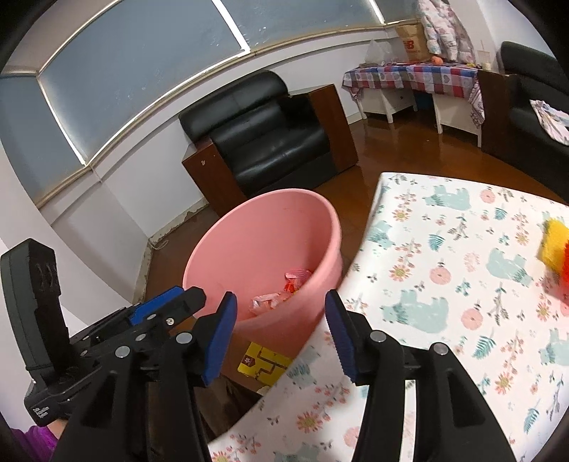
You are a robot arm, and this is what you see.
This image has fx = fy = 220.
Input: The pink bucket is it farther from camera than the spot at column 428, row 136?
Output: Nope.
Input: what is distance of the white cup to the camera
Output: Not in this picture.
